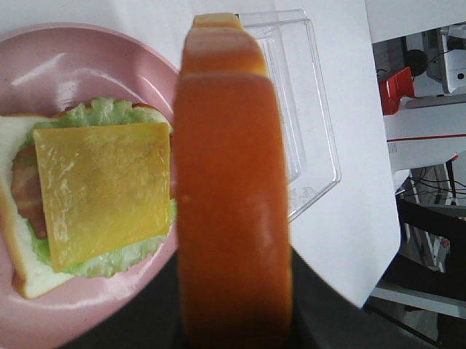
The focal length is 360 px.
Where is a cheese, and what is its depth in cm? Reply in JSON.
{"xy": [104, 174], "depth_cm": 22.6}
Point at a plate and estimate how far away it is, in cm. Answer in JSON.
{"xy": [57, 65], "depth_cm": 23.6}
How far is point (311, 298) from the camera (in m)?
0.076
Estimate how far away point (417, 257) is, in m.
2.762
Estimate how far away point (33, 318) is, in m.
0.219
